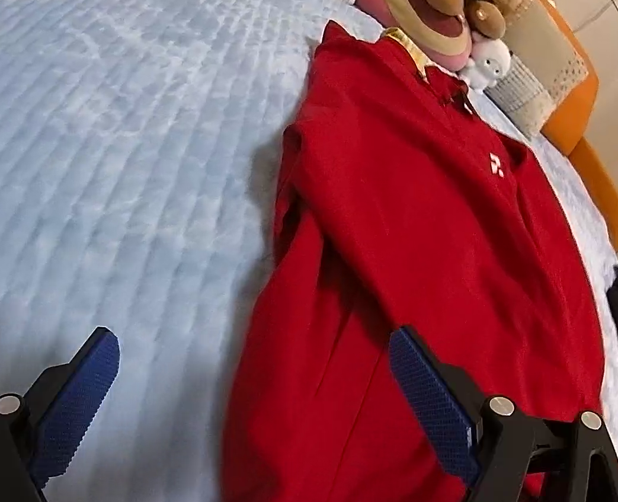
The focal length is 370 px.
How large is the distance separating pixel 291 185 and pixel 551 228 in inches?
18.22

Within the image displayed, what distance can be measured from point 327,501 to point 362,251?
0.502 ft

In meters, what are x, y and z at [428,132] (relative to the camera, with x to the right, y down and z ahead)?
(0.128, -0.120, 0.348)

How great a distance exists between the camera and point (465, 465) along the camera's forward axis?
6.8cm

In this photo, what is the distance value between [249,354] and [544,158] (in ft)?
3.872

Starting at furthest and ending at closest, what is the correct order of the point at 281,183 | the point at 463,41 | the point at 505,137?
the point at 463,41 → the point at 505,137 → the point at 281,183

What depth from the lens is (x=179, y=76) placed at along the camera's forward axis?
0.272 m

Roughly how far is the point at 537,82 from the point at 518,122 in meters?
0.143

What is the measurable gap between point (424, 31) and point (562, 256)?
0.530 metres

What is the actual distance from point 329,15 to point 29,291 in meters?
0.606

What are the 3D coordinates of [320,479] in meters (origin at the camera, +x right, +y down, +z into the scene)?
(0.010, 0.122, 0.167)

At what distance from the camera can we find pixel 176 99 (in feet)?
0.839

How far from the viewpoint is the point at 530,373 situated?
0.268 meters

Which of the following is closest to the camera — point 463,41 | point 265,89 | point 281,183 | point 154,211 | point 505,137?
point 154,211

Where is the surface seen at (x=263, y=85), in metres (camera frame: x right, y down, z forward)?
(-0.041, -0.163, 0.329)

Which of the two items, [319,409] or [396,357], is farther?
[319,409]

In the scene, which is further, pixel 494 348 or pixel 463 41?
pixel 463 41

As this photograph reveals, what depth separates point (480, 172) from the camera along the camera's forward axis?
1.105 feet

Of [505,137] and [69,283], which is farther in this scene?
[505,137]

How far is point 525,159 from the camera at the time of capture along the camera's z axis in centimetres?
52.3

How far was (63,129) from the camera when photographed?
0.625 feet

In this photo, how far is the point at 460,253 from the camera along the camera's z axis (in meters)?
0.301

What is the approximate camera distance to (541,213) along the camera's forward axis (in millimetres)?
484
